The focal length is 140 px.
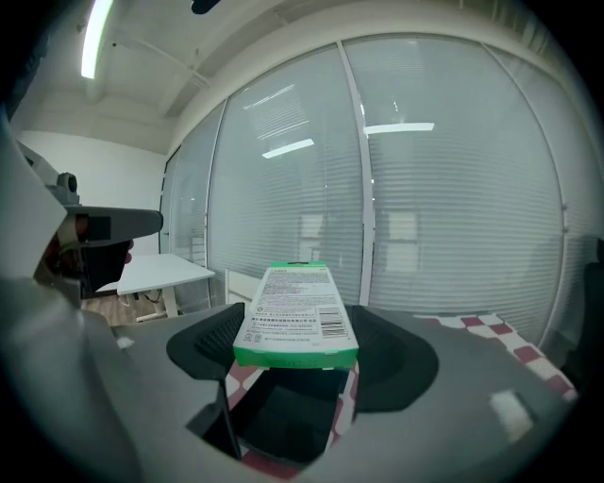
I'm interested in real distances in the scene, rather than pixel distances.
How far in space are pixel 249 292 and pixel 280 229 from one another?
0.311 meters

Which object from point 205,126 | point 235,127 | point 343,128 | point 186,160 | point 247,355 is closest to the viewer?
point 247,355

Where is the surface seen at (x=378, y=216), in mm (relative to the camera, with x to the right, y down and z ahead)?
(267, -77, 461)

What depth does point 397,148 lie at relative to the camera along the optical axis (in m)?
0.415

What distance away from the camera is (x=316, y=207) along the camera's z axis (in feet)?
1.850

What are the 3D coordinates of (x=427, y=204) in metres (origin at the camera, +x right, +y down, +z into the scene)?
(0.419, -0.115, 0.383)

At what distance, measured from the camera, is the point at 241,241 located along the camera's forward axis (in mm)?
755

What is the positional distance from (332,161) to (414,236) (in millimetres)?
413

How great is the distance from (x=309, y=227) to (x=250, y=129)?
0.746 m

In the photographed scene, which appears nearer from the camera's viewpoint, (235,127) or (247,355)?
(247,355)

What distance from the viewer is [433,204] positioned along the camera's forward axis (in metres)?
0.372

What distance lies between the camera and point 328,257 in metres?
0.546

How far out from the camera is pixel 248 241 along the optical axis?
72.9 cm

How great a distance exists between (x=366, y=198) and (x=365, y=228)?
10.8 centimetres

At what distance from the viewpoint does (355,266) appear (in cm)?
50.1

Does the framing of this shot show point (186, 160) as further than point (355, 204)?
Yes

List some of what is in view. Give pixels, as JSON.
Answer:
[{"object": "carton", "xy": [294, 303]}, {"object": "open box", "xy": [284, 420]}]

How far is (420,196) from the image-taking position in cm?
39.3
